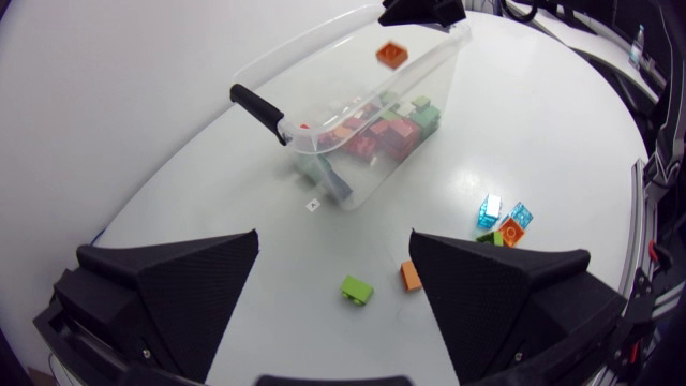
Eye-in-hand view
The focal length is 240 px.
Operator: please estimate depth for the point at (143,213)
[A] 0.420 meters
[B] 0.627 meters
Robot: A
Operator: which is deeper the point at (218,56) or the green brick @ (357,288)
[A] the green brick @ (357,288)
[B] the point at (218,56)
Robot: B
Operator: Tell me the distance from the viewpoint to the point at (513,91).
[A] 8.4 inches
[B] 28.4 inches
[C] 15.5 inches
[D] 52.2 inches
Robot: C
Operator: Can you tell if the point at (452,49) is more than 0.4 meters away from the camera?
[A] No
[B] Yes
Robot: A
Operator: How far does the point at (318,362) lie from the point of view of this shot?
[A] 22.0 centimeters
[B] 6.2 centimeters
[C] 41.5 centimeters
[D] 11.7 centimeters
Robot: A
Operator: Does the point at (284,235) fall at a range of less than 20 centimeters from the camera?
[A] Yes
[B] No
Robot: B
